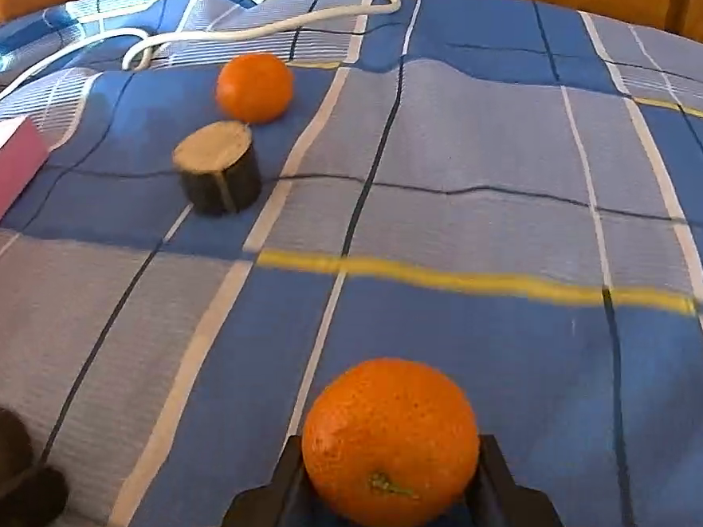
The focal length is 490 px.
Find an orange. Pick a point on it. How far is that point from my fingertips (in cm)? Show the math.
Where the fingertips would meet: pixel (393, 453), depth ~ 12.9 cm
Orange: pixel (389, 436), depth ~ 9.3 cm
Forward = object depth - fingertip depth = 9.3 - 12.9 = -3.6 cm
Right of the fingertips ~ -0.1 cm
Down from the fingertips ~ -1.4 cm
Distance = sqrt(forward**2 + right**2 + down**2) = sqrt((-3.6)**2 + (-0.1)**2 + (-1.4)**2) = 3.9 cm
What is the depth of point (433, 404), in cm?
9.8
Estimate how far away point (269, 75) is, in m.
0.215
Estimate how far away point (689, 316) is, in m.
0.146
